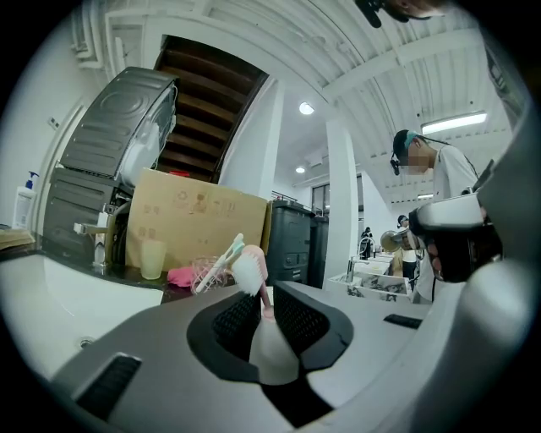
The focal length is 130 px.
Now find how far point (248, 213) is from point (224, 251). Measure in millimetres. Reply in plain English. Point (224, 251) and point (248, 213) sit about 181 millimetres from each other.
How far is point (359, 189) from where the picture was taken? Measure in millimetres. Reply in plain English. Relative to the camera, point (359, 189) sits at a depth of 5110 millimetres.
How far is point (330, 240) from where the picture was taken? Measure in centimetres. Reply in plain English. The depth of point (330, 240) is 119.8 centimetres.
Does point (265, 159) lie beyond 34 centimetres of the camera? yes
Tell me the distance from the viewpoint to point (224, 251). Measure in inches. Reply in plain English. Looking through the camera, point (224, 251) is about 18.3 inches away.
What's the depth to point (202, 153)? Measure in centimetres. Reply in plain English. From the viewpoint of this photo, point (202, 153) is 166.8 centimetres away.
